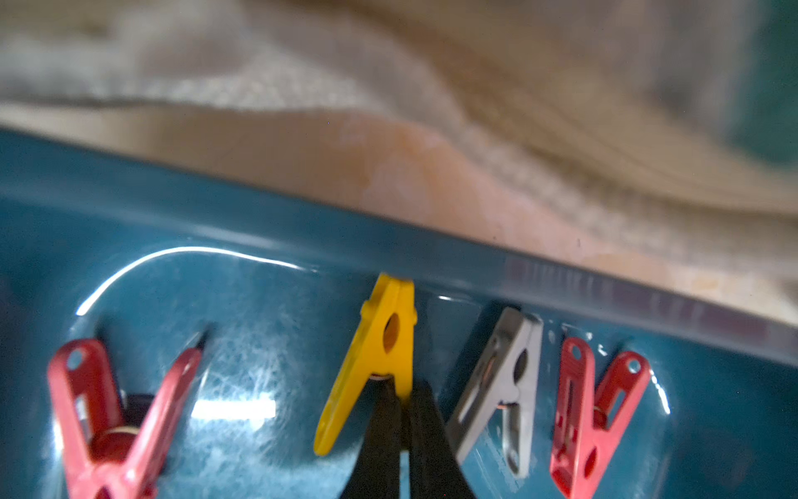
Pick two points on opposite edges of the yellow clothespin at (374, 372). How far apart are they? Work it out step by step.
True size ≈ 2.2 cm
Edge pixels: (344, 361), (412, 386)
Size in pixels = √((412 − 344)² + (386 − 361)²) = 72 px
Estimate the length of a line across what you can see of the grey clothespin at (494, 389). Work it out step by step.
True size ≈ 2.5 cm
Edge pixels: (465, 387), (536, 394)
Size in pixels = √((536 − 465)² + (394 − 387)²) = 71 px
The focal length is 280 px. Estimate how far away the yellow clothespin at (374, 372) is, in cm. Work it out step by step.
Depth = focal length × true size ÷ size in pixels = 280 × 2.2 ÷ 72 = 8.6 cm
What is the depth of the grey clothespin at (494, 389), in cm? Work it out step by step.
Depth = focal length × true size ÷ size in pixels = 280 × 2.5 ÷ 71 = 9.9 cm
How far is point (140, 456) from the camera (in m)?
0.078
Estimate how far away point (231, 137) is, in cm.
8.7
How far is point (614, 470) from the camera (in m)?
0.120
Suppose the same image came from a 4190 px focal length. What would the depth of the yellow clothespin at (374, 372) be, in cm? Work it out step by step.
Depth = focal length × true size ÷ size in pixels = 4190 × 2.2 ÷ 72 = 128.0 cm
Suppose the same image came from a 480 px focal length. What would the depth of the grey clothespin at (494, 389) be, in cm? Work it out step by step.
Depth = focal length × true size ÷ size in pixels = 480 × 2.5 ÷ 71 = 16.9 cm
